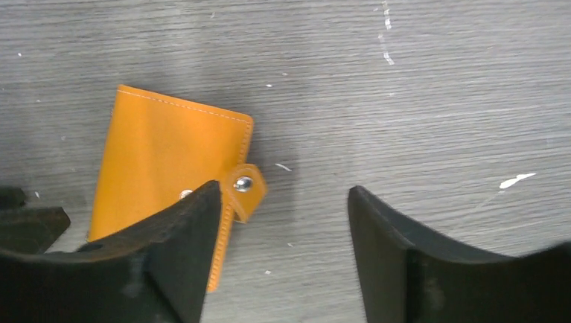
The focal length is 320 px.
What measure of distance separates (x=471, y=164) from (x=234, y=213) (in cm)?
16.3

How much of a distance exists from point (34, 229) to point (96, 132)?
0.194ft

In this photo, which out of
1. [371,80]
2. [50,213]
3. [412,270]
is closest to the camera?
[412,270]

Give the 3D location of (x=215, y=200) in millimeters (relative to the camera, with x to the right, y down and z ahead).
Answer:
(-31, 17, 142)

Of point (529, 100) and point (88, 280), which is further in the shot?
point (529, 100)

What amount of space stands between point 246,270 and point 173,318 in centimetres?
12.1

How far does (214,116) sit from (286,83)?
4.9cm

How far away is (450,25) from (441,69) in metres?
0.028

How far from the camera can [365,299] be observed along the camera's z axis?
11.8cm

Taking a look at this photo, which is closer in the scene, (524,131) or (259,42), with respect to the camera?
(259,42)

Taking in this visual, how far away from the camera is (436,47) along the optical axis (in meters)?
0.204

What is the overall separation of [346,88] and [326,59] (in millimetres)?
22

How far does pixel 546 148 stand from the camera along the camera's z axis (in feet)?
0.735

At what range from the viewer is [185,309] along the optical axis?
10.2cm

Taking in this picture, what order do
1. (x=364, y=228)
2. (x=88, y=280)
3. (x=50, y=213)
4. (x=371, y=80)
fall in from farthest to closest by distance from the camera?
1. (x=371, y=80)
2. (x=50, y=213)
3. (x=364, y=228)
4. (x=88, y=280)

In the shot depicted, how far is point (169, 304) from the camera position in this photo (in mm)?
88

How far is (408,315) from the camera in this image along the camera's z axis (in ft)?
0.253

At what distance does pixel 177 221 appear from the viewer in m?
0.099

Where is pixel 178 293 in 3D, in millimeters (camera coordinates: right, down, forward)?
(-31, 39, 95)

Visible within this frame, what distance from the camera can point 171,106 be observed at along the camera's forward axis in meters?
0.175

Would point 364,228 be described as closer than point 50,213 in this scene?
Yes

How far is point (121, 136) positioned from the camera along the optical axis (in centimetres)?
17.4

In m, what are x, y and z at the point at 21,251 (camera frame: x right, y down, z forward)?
(-0.124, 0.042, 0.152)
